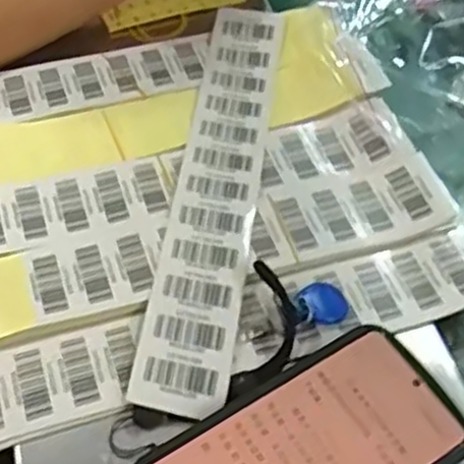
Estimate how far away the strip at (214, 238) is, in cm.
47.4
